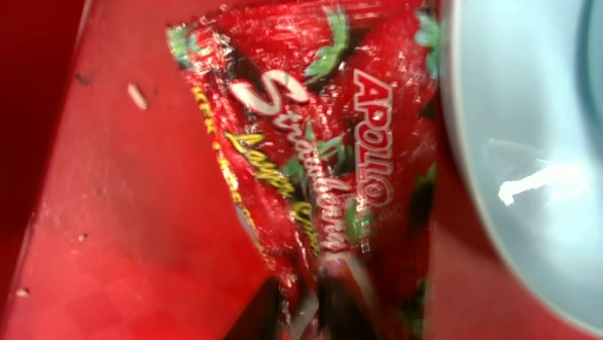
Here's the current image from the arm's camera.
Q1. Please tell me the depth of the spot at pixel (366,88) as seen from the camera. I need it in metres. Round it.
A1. ~0.07 metres.

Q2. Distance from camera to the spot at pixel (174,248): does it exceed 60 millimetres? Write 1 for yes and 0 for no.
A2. 1

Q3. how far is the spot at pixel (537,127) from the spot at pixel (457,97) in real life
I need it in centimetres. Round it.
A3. ~3 centimetres.

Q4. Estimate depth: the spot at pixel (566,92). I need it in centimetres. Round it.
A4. ~8 centimetres.

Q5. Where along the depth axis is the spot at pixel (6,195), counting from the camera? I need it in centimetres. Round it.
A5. ~8 centimetres.

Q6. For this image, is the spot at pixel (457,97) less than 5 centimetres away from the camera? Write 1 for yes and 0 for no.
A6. 0

